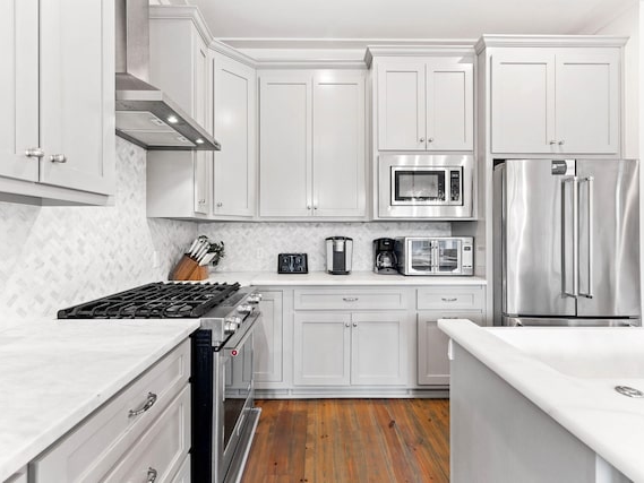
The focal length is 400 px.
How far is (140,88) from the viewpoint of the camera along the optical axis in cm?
173

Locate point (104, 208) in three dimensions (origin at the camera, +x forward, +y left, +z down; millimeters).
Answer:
(2114, 1155, -175)

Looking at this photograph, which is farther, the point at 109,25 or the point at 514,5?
the point at 514,5

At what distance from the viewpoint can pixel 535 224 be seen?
2.74 metres

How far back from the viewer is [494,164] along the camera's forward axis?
3.09m

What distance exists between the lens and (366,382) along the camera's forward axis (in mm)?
2983

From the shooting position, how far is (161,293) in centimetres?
218

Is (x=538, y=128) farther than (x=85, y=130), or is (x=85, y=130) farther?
(x=538, y=128)

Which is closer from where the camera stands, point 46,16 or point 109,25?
point 46,16

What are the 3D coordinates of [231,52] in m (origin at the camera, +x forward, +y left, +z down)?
(3.05, 0.69, -1.45)

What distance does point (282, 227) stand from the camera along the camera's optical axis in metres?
3.62

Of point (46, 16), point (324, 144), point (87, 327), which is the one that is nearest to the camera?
point (46, 16)

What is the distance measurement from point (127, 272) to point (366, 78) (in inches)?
93.5

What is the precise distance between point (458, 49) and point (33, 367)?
331 cm

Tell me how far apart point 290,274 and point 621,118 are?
284cm

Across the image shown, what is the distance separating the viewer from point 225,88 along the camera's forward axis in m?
3.05

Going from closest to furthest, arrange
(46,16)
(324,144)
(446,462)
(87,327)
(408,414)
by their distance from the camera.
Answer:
(46,16) < (87,327) < (446,462) < (408,414) < (324,144)

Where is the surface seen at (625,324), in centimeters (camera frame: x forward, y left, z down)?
(273, -209, 57)

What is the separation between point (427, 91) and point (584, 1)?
1254 millimetres

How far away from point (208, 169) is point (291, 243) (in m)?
1.03

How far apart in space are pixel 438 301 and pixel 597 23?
259 cm

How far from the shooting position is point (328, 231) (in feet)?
11.9

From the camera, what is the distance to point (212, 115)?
2.96 metres
